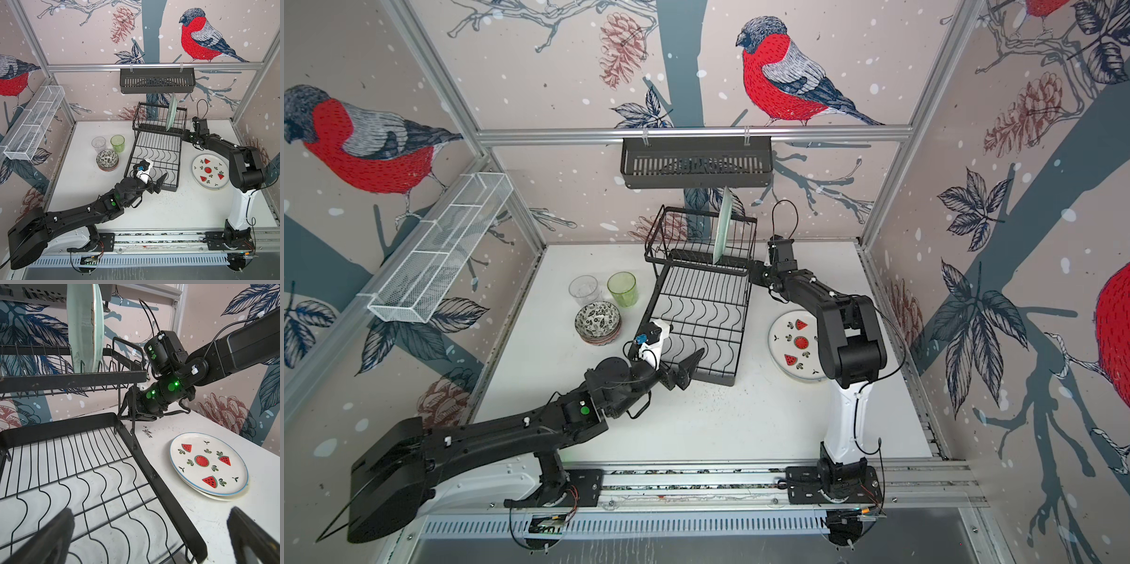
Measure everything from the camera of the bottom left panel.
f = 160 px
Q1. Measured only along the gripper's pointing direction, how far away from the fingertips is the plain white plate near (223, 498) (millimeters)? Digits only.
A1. 189

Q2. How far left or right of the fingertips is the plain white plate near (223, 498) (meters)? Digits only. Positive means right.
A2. 0.171

